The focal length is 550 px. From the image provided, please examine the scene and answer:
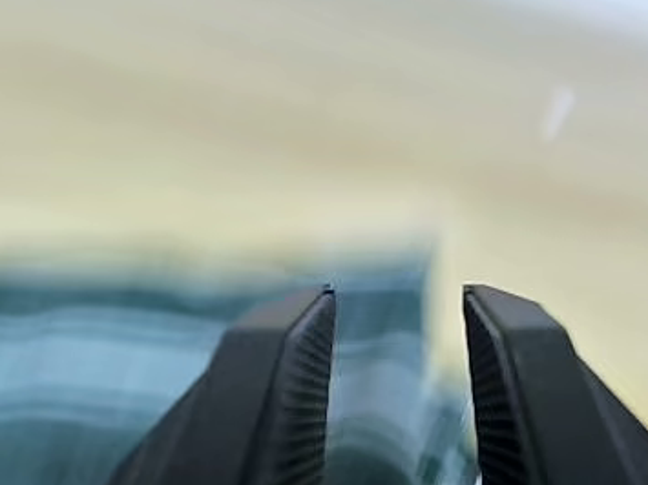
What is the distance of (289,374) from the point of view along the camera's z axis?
73mm

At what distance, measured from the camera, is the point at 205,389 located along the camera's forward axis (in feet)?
0.229

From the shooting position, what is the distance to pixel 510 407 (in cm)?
6.4

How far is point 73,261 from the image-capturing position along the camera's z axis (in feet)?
0.553

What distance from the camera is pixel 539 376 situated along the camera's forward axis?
0.216 ft
